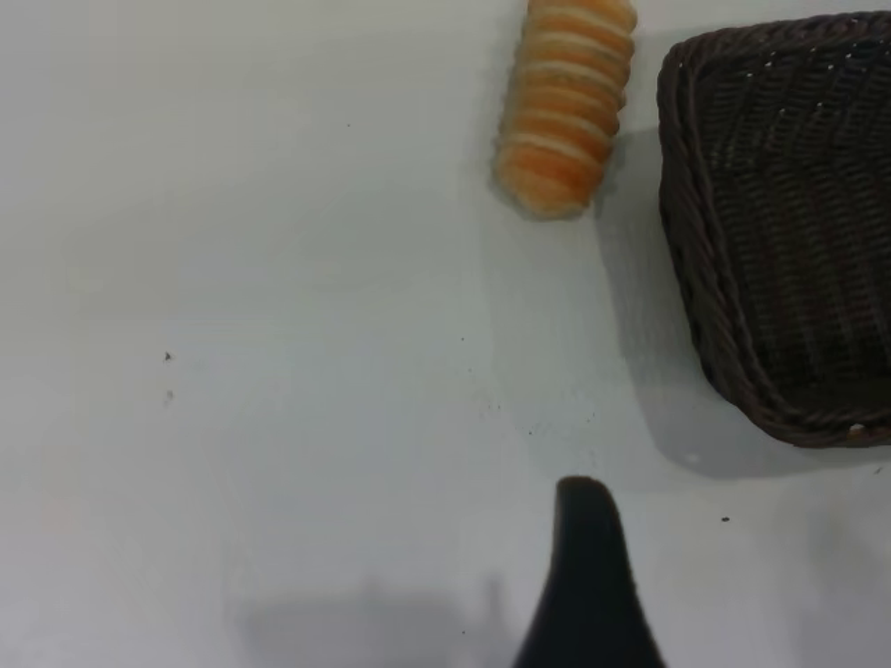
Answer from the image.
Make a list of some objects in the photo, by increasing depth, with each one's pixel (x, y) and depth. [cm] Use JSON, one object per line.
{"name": "brown bread roll", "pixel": [560, 123], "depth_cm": 45.3}
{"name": "dark brown wicker basket", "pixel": [776, 138], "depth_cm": 46.6}

